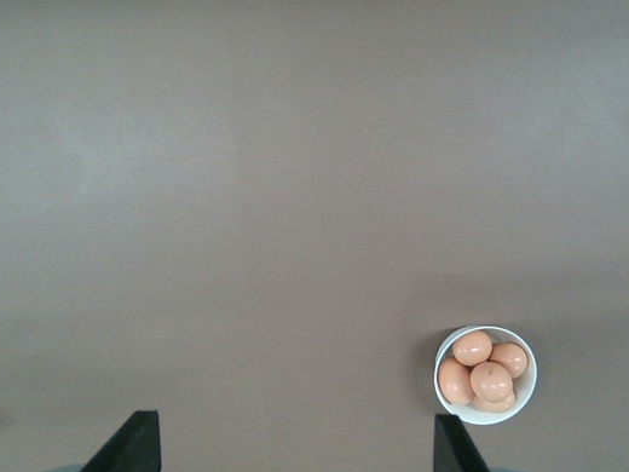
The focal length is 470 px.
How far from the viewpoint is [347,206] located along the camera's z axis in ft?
1.828

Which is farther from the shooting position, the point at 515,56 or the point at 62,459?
the point at 62,459

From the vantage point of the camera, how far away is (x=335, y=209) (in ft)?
1.832

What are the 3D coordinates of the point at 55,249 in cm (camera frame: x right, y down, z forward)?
(-31.4, 1.7, 57.6)

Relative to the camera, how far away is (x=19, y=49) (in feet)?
1.830

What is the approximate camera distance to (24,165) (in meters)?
0.569

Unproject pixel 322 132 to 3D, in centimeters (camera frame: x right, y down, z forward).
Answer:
(1.0, -12.0, 55.1)

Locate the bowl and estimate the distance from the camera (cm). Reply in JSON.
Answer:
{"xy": [524, 401], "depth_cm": 52.1}

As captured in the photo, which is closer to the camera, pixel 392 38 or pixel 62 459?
pixel 392 38

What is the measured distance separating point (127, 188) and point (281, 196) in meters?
0.183

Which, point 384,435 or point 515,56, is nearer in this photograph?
point 515,56

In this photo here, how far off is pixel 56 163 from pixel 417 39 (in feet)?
1.471

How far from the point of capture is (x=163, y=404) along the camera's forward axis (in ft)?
1.924

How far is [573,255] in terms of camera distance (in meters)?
0.550

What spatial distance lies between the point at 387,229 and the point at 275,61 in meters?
0.234

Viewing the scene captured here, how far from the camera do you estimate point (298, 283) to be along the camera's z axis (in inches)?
22.33

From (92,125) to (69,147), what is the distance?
0.126 feet

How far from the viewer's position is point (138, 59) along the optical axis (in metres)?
0.553
